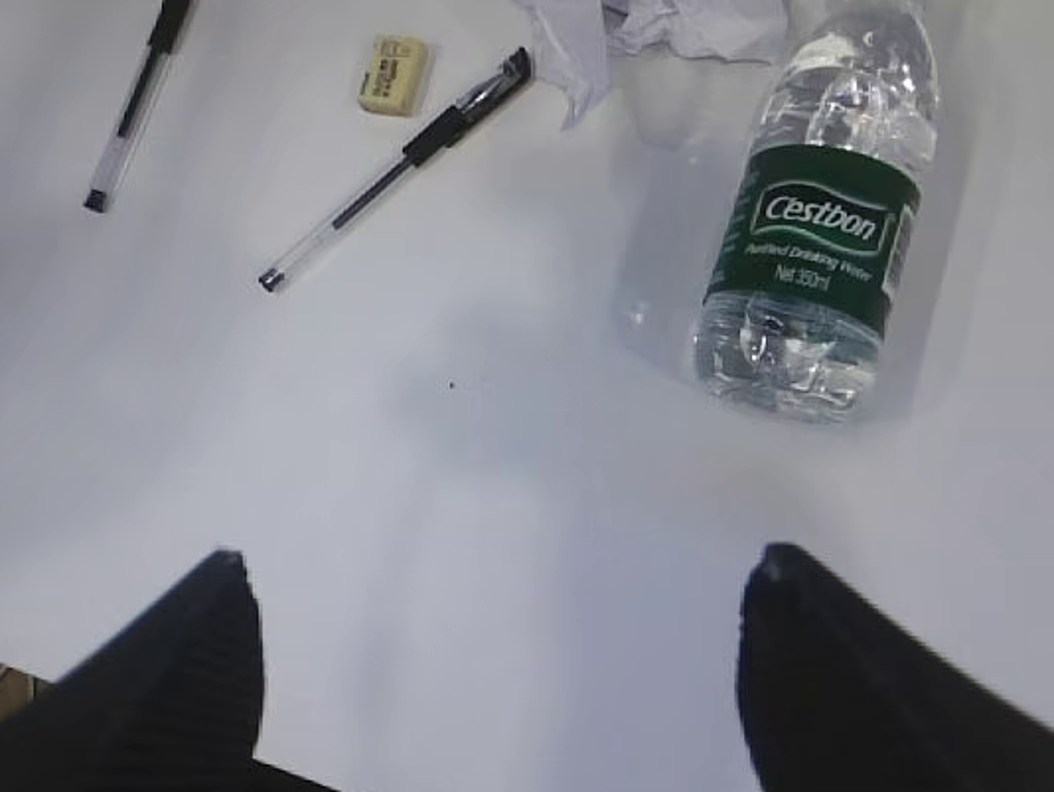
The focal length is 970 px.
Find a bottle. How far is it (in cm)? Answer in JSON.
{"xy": [804, 281], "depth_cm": 31.1}
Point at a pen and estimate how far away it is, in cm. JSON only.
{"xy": [514, 74], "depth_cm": 41.2}
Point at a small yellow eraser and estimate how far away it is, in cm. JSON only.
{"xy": [391, 81], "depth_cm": 41.9}
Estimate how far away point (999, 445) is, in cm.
34.0
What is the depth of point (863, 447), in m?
0.350
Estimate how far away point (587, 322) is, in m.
0.385
